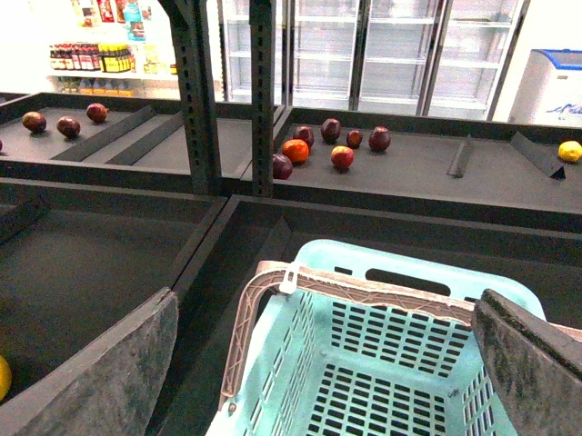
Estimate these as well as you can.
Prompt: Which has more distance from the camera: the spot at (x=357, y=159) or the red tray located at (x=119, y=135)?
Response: I'd need a view that shows the red tray, and this one doesn't.

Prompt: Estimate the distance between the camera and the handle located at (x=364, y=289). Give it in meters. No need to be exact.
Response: 0.26m

